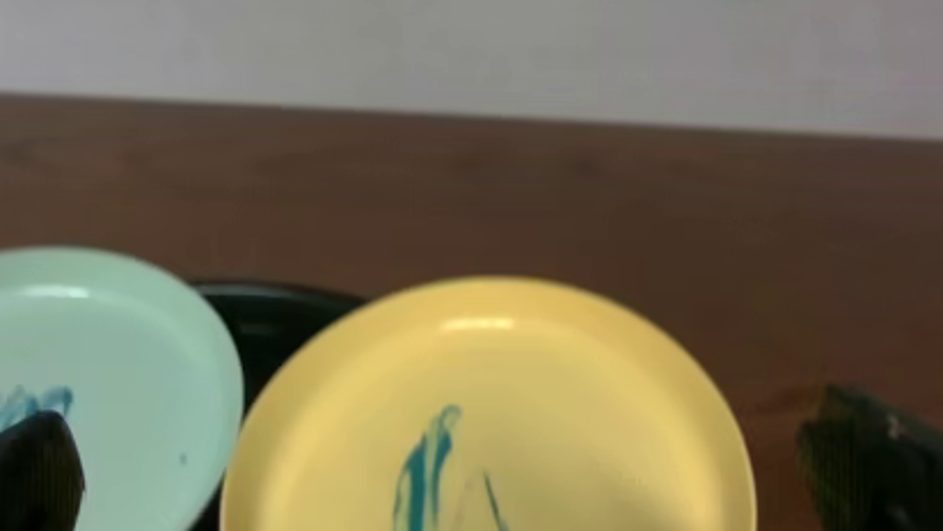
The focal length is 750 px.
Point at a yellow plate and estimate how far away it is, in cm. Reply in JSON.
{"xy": [490, 456], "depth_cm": 28.2}
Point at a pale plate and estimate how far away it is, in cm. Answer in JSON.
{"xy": [74, 330], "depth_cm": 33.2}
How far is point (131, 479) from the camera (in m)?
0.280
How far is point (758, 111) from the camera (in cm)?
61.3
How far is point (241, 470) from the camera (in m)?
0.271
